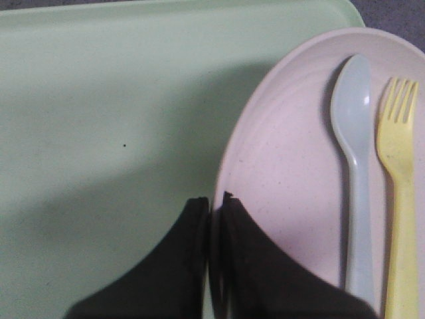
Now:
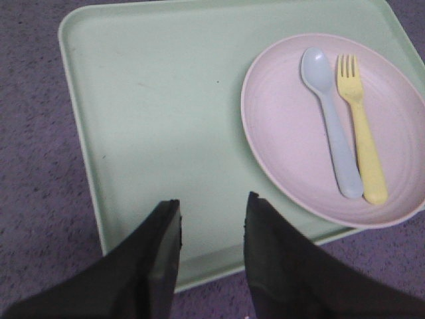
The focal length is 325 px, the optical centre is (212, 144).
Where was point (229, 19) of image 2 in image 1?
[155, 36]
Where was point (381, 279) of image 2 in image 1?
out of view
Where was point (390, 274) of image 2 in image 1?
out of view
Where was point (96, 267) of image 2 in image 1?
on the gripper
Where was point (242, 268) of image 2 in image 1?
out of view
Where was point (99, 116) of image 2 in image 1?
out of view
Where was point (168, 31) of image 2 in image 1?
[51, 58]
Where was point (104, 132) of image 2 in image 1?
out of view
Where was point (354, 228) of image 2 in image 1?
out of view
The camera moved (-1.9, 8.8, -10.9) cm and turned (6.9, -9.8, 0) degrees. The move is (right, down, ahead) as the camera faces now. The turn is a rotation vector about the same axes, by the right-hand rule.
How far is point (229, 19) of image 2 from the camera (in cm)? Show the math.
In image 1: (155, 36)
Lens distortion: small
Without the rotation = (155, 36) rotated by (-6.9, 9.8, 0) degrees = (212, 79)
Disparity in y = 79 - 19 = 60 px
Pixels from centre = 79 - 144 = -65 px
Depth = (focal length * move down - pixels from centre * move ahead) / disparity = (325 * 8.8 - (-65) * (-10.9)) / 60 = (2860 - 708.5) / 60 = 2151.5 / 60 = 35.9 cm
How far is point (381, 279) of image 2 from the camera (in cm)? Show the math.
In image 1: out of view, so can't triangulate
Estimated depth: about 28.4 cm
